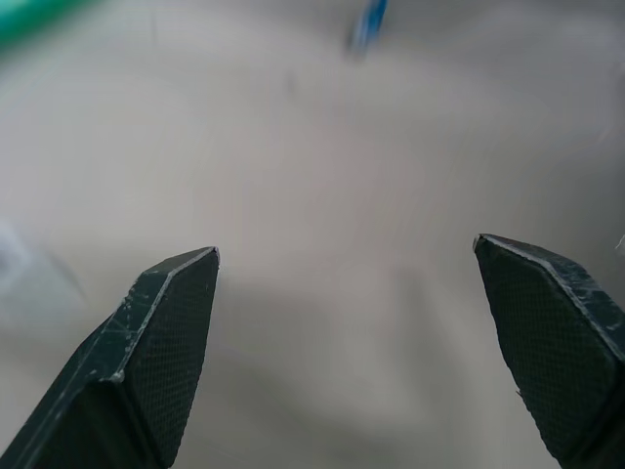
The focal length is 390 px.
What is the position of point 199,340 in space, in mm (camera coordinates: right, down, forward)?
(-24, 23, 83)

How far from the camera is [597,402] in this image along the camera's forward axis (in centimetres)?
5.8

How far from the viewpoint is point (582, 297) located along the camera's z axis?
2.56 inches

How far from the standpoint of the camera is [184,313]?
0.250 feet

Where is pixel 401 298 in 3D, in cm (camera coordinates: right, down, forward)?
(2.6, 1.8, 11.3)

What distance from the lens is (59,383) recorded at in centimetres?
5.5

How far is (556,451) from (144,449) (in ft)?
0.23

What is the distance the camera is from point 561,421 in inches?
2.61

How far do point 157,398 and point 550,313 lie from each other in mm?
71

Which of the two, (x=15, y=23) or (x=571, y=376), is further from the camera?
(x=15, y=23)

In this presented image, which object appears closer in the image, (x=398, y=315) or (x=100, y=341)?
(x=100, y=341)

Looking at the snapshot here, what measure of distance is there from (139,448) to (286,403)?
0.04 m

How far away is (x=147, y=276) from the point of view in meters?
0.07

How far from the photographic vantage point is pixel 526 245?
0.283 ft

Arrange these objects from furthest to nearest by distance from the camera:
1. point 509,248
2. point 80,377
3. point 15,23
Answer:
point 15,23
point 509,248
point 80,377

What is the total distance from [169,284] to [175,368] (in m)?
0.02

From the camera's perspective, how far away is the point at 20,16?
0.19 meters

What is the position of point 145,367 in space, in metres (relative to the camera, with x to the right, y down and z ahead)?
(-0.027, 0.021, 0.061)

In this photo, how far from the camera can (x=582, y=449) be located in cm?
6.2

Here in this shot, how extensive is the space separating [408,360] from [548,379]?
3.6 cm

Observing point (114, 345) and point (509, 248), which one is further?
point (509, 248)

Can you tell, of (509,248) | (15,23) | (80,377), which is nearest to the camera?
(80,377)

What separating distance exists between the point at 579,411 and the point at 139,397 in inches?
2.76
